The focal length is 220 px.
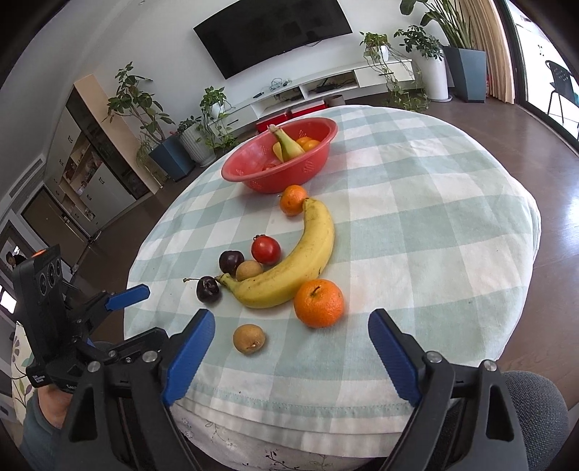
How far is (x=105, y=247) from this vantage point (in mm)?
2574

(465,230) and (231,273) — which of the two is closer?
(465,230)

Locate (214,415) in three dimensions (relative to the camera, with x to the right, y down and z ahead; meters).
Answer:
(-0.064, 0.139, 0.143)

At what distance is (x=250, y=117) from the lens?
181.9 centimetres

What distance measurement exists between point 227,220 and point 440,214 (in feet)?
0.956

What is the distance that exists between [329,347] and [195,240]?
0.903 ft

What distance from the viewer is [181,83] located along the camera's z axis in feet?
5.589

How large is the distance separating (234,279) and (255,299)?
0.219 ft

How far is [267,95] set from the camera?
1.654 meters

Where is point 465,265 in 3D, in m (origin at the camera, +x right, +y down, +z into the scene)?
(0.148, 0.012, 0.144)

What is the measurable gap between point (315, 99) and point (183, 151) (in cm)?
160.7

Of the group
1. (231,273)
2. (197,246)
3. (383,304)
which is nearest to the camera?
(383,304)

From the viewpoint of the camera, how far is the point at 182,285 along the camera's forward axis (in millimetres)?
280

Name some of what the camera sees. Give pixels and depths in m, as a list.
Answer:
- red plastic colander bowl [311,167]: 0.286 m
- round orange tangerine [318,303]: 0.155 m
- long yellow banana [297,261]: 0.191 m
- tabletop [416,225]: 0.191 m

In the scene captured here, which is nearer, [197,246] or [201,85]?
[197,246]

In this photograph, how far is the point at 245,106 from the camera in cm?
173.1

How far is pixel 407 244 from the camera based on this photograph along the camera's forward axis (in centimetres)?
18.4

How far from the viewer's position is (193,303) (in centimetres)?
25.0
